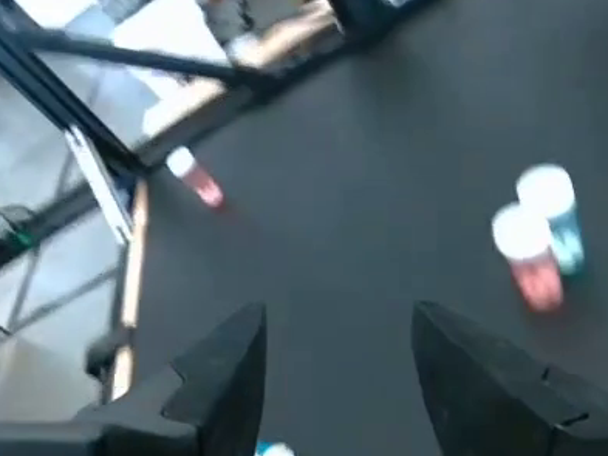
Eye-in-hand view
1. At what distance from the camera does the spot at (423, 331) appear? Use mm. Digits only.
97
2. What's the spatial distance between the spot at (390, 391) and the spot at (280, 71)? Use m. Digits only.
0.423
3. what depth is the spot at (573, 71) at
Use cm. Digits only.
39.9
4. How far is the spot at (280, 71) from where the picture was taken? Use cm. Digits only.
60.5
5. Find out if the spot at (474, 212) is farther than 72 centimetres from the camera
No.
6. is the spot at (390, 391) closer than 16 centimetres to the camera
No.
